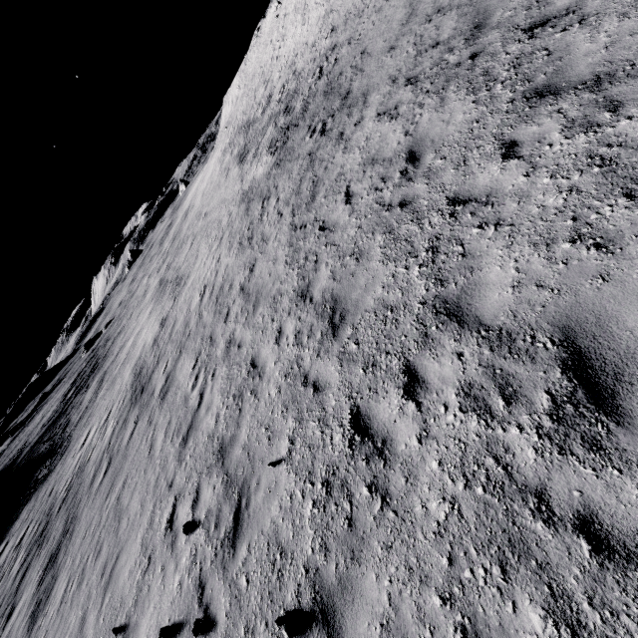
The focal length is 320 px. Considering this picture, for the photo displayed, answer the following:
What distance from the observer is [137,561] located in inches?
308

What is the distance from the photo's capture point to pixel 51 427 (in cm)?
3083

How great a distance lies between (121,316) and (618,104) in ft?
185

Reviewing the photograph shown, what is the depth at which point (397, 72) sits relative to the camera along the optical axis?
1022cm

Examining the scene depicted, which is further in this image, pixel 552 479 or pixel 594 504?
pixel 552 479

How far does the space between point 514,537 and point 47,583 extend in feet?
56.0

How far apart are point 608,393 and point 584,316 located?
83cm

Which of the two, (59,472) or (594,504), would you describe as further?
(59,472)

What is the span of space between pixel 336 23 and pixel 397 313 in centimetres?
2501

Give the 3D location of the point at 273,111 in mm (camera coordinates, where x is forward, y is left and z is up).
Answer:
(24484, 3481, 15953)

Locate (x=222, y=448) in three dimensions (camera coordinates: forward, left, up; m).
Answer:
(7.37, 2.22, -2.98)

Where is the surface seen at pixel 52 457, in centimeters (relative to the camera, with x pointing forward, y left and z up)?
(2367, 1979, -1025)

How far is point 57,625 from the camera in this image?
9539 millimetres

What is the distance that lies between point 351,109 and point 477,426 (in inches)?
477

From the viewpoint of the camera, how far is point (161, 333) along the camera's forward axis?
1845 centimetres

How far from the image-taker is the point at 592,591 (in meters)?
2.46

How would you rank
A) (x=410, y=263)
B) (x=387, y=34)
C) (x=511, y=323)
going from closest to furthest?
(x=511, y=323) → (x=410, y=263) → (x=387, y=34)

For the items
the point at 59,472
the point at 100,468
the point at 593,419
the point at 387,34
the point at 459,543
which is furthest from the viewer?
the point at 59,472

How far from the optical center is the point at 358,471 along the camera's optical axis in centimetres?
445

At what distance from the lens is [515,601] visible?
2.73 meters

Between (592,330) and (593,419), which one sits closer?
(593,419)

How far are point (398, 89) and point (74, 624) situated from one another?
17.8 metres

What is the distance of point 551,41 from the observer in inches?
223
